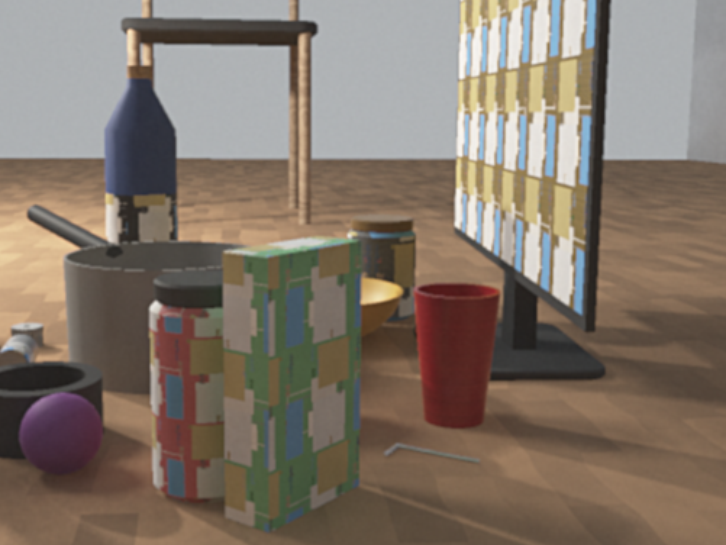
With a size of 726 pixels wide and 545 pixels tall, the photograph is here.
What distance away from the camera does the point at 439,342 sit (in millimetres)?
769

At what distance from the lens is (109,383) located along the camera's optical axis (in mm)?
871

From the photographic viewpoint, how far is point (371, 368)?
0.964m

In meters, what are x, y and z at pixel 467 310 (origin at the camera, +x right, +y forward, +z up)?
(0.083, 0.759, -0.030)

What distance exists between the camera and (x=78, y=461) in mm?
657

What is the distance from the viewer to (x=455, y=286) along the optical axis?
0.823 meters

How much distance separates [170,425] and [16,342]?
364 millimetres

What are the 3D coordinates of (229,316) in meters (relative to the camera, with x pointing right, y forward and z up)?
(-0.082, 0.580, -0.027)

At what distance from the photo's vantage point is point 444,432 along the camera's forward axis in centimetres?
77.5

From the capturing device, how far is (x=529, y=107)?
0.890 m

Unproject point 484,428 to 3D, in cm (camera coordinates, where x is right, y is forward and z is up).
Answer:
(10.0, 78.7, -12.8)

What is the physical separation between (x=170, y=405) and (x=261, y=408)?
7.6cm

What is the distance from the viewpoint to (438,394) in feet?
2.564

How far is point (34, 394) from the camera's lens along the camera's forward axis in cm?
69.7

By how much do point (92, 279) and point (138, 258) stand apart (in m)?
0.168
